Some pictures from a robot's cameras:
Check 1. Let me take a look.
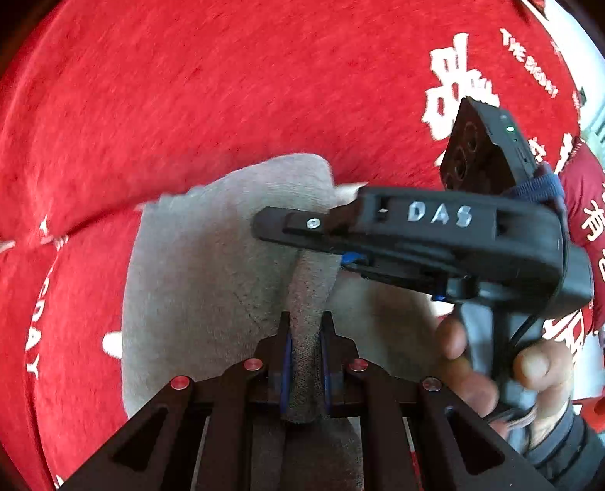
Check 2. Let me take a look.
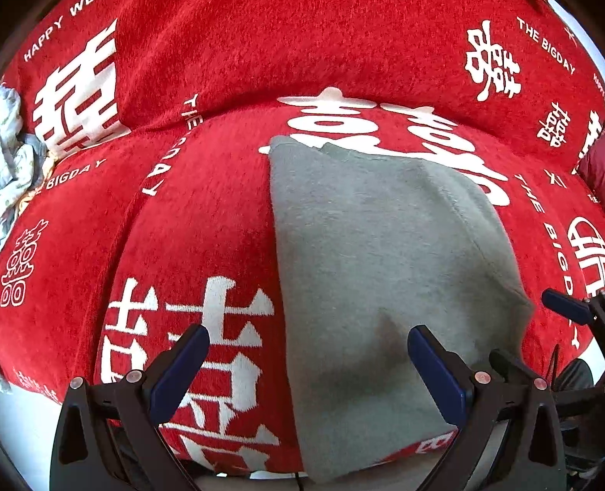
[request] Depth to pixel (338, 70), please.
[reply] 30.3 centimetres
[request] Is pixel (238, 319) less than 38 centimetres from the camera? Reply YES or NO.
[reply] YES
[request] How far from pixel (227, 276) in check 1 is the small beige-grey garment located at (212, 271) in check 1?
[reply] 1.1 centimetres
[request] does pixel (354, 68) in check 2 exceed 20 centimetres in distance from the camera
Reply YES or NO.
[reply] YES
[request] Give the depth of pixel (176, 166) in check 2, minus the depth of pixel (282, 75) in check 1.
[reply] 13.3 centimetres
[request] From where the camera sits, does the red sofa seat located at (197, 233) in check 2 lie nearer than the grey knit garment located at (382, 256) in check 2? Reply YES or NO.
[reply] NO
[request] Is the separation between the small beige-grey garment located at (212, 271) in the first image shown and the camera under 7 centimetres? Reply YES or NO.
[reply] NO
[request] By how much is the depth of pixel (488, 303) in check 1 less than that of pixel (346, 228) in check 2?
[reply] 8.5 centimetres
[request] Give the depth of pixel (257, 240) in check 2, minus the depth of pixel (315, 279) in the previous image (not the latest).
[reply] 8.5 centimetres
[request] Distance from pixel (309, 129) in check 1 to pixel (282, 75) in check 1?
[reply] 5.6 centimetres
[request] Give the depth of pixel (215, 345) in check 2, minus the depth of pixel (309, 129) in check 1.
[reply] -3.2 centimetres
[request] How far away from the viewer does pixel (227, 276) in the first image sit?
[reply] 13.6 centimetres
